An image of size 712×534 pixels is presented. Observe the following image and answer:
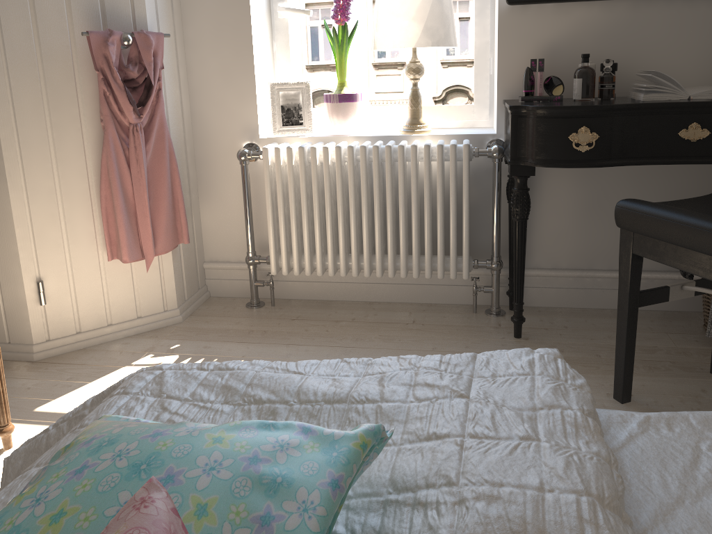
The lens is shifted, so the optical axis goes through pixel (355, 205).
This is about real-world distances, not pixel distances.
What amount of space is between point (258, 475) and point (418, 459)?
0.23 meters

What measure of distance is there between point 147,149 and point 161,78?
0.87ft

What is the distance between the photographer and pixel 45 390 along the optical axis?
6.37 feet

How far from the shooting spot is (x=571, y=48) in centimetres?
224

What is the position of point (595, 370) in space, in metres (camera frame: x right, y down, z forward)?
(0.76, 0.52, 1.94)

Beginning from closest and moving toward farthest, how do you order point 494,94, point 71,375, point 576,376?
point 576,376
point 71,375
point 494,94

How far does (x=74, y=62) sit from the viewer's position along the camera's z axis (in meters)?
2.09

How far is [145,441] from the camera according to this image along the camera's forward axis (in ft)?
1.81

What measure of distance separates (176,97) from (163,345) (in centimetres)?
95

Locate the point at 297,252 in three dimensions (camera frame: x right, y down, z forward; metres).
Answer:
(-0.23, 0.19, 2.42)

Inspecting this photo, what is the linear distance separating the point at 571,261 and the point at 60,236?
6.23ft

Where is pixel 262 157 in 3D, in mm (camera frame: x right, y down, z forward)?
(-369, -188, 2420)

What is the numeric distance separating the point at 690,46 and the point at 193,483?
2.27 m

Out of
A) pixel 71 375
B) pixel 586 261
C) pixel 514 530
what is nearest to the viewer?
pixel 514 530

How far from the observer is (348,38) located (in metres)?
2.51

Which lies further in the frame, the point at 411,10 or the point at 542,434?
the point at 411,10

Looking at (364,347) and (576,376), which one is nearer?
(576,376)

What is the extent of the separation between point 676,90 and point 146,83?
5.87 feet

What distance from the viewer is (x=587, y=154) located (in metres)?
1.90

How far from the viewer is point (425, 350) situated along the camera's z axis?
83.3 inches

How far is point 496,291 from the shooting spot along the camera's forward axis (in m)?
2.37

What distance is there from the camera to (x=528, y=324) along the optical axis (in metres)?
2.30

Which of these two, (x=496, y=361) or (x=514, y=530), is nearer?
(x=514, y=530)
